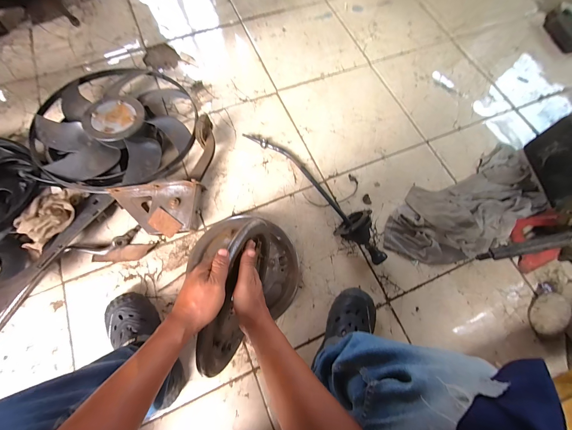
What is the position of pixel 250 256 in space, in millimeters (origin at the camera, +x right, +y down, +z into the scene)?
(-58, 67, 401)

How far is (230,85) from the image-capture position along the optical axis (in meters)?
0.896

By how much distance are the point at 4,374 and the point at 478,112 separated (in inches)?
60.30

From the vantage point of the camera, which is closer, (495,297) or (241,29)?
(495,297)

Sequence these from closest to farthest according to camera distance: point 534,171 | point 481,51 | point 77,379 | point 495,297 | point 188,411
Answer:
point 77,379 → point 188,411 → point 495,297 → point 534,171 → point 481,51

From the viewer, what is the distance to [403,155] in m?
0.820

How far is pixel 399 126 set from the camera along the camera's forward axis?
33.65 inches

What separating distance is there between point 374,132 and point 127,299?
88.3cm

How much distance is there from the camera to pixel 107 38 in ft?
3.074

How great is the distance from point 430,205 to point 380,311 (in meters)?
0.345

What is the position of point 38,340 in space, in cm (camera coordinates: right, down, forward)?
(-61.5, 31.1, 61.6)

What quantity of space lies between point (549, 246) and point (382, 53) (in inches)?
32.57

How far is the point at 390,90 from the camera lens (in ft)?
2.948

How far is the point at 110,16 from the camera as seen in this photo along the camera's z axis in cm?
95.8

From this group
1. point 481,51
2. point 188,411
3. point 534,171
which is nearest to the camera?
point 188,411

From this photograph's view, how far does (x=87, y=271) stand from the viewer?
678 mm

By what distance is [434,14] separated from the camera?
100.6 cm

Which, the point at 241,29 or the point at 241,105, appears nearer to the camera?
the point at 241,105

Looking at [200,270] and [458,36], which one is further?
[458,36]

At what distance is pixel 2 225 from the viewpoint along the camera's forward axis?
62.2 centimetres

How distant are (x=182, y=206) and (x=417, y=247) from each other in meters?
0.679

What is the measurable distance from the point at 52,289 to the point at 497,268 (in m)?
1.219

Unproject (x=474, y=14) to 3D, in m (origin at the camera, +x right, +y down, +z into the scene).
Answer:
(0.778, -0.825, 1.021)
